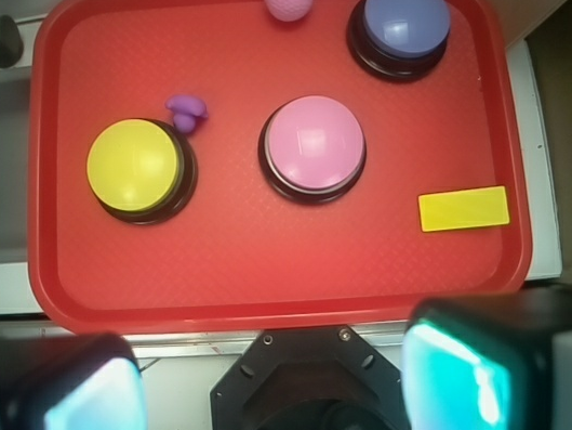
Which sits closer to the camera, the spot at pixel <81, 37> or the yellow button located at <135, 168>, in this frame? the yellow button located at <135, 168>
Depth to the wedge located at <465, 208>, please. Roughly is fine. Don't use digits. twenty-nine centimetres
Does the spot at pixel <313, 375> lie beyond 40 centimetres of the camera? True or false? false
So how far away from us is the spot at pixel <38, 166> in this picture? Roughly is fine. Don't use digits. twenty-eight centimetres
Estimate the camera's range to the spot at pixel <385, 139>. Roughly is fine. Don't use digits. thirty-one centimetres
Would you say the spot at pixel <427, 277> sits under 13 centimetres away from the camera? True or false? false
